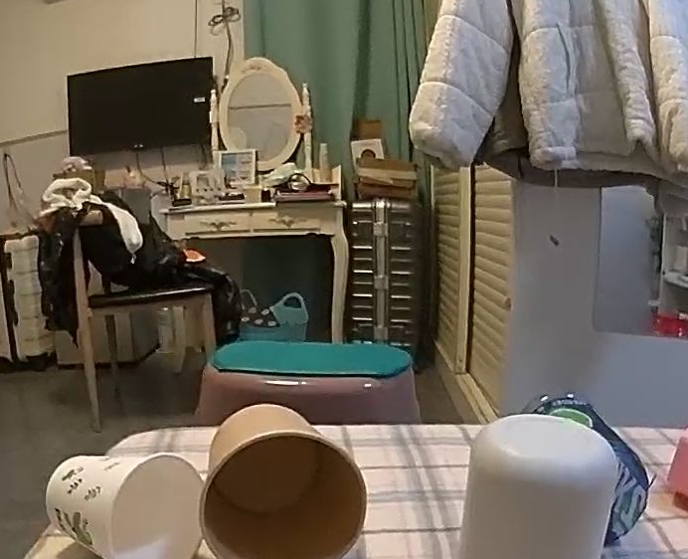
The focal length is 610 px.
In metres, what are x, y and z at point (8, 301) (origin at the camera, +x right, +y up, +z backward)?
(-1.527, -0.029, -2.535)

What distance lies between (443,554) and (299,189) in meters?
2.220

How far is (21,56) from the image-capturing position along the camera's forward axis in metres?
2.817

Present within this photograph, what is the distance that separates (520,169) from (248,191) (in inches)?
60.09

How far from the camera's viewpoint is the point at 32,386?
234.1cm

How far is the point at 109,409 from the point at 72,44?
1952mm

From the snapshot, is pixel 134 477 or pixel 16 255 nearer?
pixel 134 477

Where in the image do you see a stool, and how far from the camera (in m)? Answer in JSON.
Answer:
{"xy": [311, 382], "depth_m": 0.846}

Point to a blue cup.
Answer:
(624, 471)

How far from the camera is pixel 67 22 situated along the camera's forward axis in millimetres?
2780

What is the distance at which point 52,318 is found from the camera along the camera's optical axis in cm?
193.1

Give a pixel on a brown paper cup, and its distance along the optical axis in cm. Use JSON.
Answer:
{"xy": [281, 491], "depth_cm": 37.0}

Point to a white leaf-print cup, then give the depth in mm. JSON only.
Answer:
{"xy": [127, 511], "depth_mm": 279}

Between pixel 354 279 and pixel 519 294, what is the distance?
1.214m

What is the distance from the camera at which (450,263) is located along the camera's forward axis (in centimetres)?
234.8

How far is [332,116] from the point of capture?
2786 millimetres

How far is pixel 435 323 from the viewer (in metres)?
2.597

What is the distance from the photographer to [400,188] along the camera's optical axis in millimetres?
2478

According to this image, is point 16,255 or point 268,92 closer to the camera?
point 16,255

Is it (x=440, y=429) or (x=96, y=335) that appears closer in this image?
(x=440, y=429)

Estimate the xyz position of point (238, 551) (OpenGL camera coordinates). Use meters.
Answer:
(-0.058, -0.150, -0.312)
